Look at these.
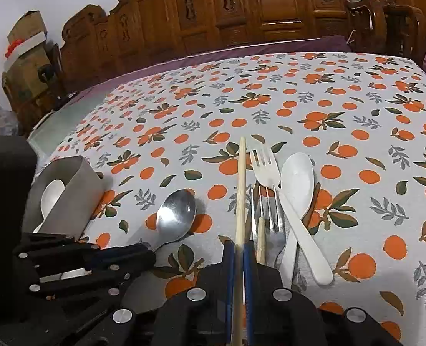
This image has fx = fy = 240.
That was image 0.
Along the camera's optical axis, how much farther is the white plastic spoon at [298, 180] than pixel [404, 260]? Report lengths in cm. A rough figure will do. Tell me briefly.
Looks like 7 centimetres.
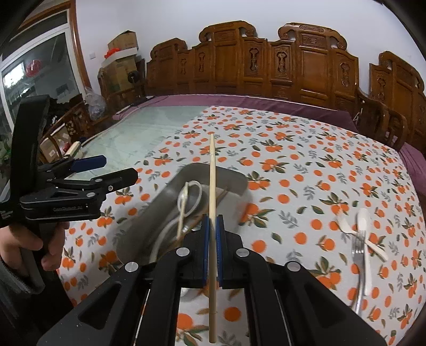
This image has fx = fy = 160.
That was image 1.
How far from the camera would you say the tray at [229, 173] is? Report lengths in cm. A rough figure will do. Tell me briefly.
Looks like 27 centimetres.
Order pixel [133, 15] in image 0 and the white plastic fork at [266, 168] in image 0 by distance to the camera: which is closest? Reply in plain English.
The white plastic fork at [266, 168] in image 0, by the look of it.
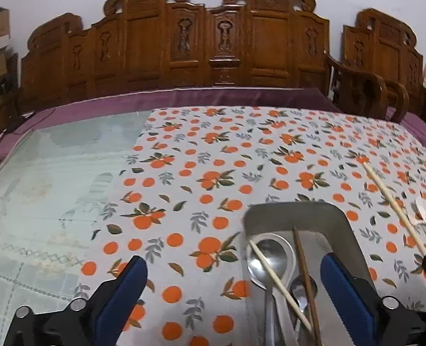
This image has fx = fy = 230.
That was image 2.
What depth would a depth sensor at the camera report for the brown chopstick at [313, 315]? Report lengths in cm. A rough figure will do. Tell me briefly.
I'd say 17 centimetres.
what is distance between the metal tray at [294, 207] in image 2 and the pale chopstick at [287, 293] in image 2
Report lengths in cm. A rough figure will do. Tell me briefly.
About 10 centimetres.
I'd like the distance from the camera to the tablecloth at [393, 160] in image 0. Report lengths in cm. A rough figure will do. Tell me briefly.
About 19 centimetres from the camera.
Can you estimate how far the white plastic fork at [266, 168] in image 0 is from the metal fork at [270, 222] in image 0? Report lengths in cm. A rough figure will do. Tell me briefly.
7 centimetres or so.
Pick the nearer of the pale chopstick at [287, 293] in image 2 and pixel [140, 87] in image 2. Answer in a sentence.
The pale chopstick at [287, 293] in image 2 is nearer the lens.
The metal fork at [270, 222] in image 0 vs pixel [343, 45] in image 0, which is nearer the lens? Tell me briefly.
The metal fork at [270, 222] in image 0, it seems.
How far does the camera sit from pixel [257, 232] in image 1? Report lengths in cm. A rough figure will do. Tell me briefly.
23 centimetres from the camera.
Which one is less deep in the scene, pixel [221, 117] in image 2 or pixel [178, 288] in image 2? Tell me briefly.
Looks like pixel [178, 288] in image 2.
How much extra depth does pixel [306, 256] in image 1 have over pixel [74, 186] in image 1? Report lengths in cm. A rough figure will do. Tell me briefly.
Looks like 9 centimetres.
